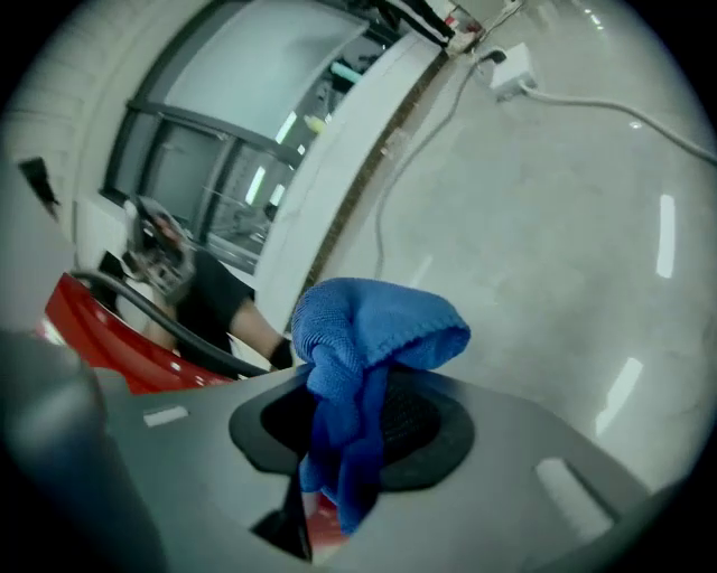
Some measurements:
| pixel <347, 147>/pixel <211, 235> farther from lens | pixel <211, 235> |
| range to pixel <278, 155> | 93.3cm |
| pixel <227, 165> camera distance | 93.0cm |
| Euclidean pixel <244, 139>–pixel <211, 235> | 79.4cm |
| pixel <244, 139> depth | 82.2cm |
